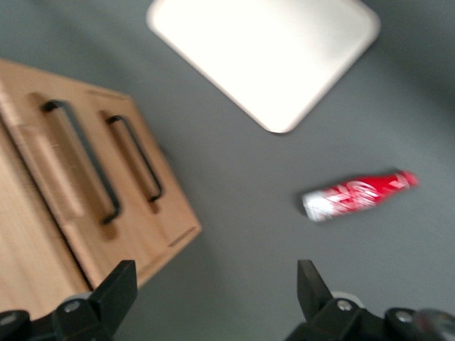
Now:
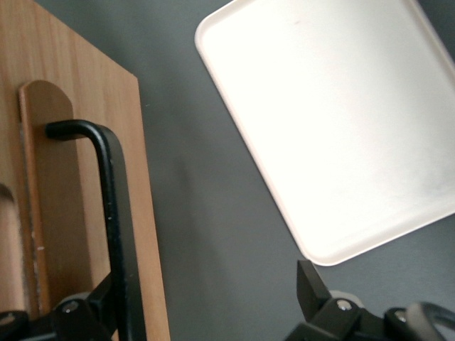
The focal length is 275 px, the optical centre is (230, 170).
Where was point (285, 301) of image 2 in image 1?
[273, 166]
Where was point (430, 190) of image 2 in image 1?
[337, 52]
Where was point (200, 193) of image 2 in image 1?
[194, 120]
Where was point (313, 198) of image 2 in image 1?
[265, 91]
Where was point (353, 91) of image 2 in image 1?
[263, 9]
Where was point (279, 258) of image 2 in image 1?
[259, 140]
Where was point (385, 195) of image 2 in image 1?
[310, 68]
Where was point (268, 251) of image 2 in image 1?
[250, 138]
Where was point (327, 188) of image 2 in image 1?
[271, 81]
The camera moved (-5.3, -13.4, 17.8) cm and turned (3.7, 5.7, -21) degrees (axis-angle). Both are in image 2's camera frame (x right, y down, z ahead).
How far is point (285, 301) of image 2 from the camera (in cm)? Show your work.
Same point in image 1: (273, 166)
Lens distortion: small
Corrected for the turn = (273, 166) rotated by (-3.7, -5.7, 21) degrees = (241, 194)
Parallax in y = 194 - 301 = -107 px
Pixels from centre = 194 - 170 = 24 px
Depth = (focal length * move down - pixels from centre * move ahead) / parallax = (275 * (-13.4) - 24 * 17.8) / (-107) = (-3685 - 427.2) / (-107) = -4112.2 / (-107) = 38.4 cm
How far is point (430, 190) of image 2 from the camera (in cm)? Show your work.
Same point in image 1: (337, 52)
Lens distortion: small
Corrected for the turn = (337, 52) rotated by (-3.7, -5.7, 21) degrees = (335, 114)
Parallax in x = 335 - 430 = -95 px
Pixels from centre = 335 - 230 = 105 px
Depth = (focal length * move right - pixels from centre * move ahead) / parallax = (275 * (-5.3) - 105 * 17.8) / (-95) = (-1457.5 - 1869) / (-95) = -3326.5 / (-95) = 35.0 cm
